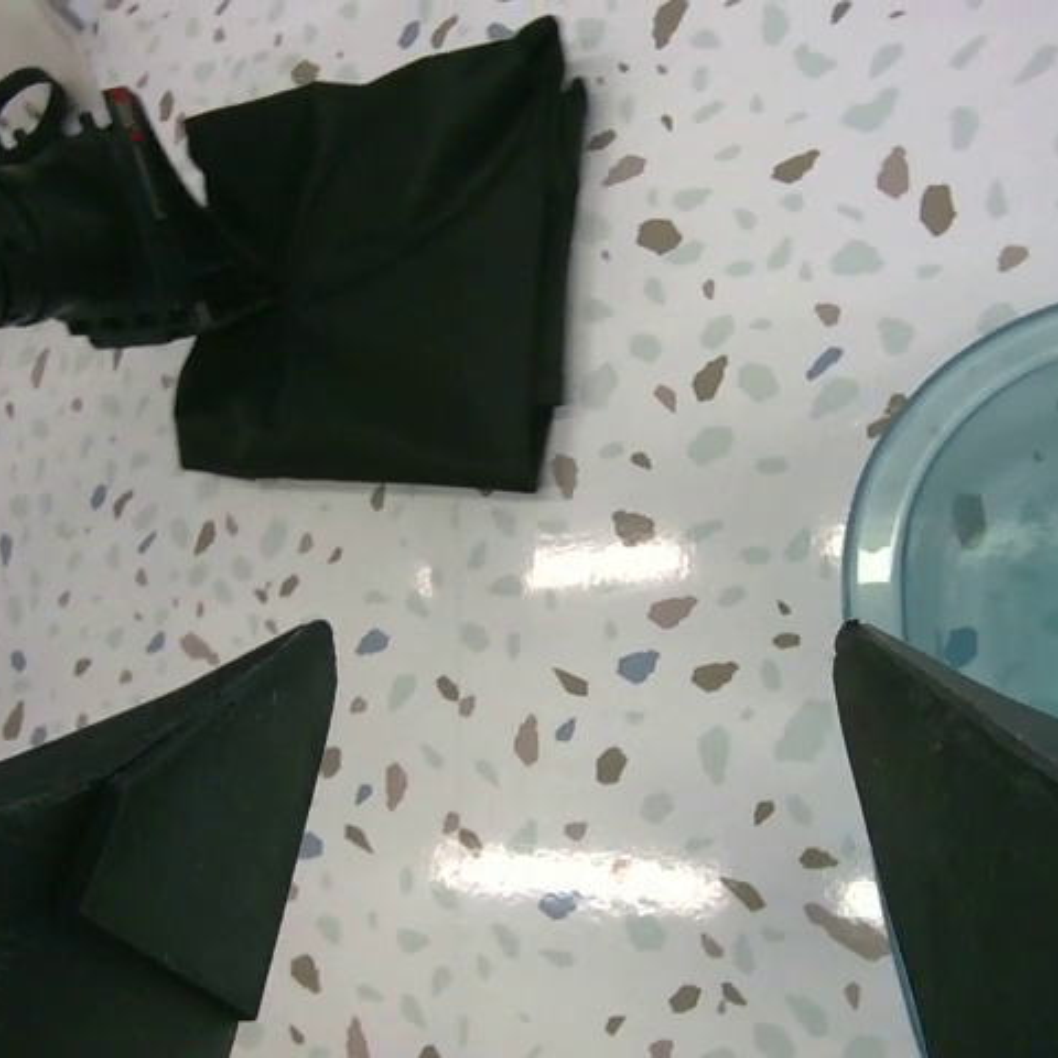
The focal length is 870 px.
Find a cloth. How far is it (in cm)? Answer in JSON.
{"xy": [404, 203], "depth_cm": 41.9}
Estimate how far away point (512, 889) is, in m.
0.363
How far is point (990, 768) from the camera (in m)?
0.092
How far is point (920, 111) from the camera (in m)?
0.332
